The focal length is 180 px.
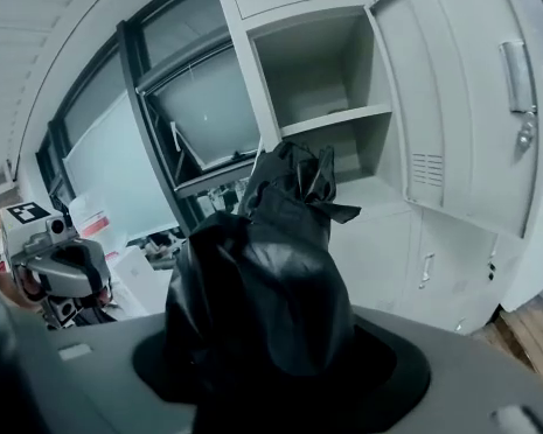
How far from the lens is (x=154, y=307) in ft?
3.46

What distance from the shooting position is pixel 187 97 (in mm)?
1081

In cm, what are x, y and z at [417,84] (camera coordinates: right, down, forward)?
(24.6, -23.0, 20.3)

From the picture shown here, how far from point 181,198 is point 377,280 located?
1.33m

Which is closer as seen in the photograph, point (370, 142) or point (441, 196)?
point (441, 196)

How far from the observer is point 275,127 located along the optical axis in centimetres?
32.4

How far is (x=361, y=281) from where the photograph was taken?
1.424 ft

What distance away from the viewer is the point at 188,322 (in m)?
0.07

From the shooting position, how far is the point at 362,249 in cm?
39.4

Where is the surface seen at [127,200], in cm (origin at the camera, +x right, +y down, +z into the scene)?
(-134.8, -16.1, 141.2)

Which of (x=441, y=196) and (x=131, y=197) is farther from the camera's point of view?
(x=131, y=197)

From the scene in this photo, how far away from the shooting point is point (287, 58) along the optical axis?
1.812 ft

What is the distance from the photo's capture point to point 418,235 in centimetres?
35.0

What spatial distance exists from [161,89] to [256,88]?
4.263 ft

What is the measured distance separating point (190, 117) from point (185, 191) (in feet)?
1.87

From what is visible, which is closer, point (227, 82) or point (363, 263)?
point (363, 263)

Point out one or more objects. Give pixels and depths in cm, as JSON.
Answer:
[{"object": "locker", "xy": [318, 65], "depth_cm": 55.0}]

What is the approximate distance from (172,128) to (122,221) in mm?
1117
